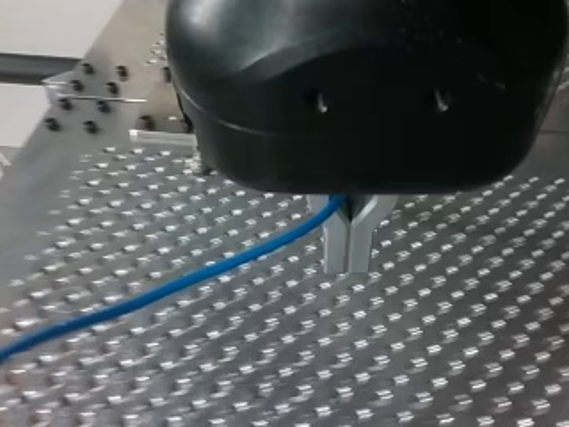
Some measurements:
(1) Find the distance between the point at (x=84, y=308) and the camera. A rough figure will do. Tell me briefly.
Solution: I'd estimate 30 centimetres.
(2) Work out how far the point at (x=96, y=47) is from the point at (x=358, y=347). A rough figure will do. Tell me briefly.
Solution: The distance is about 40 centimetres.
(3) I want the one farther from the camera, the point at (x=376, y=347) or the point at (x=54, y=173). Tell me briefly.
Solution: The point at (x=54, y=173) is further.
(4) What is the depth value of the point at (x=9, y=50)? A rough figure will do. Tell me briefly.
Solution: Roughly 58 centimetres from the viewpoint.
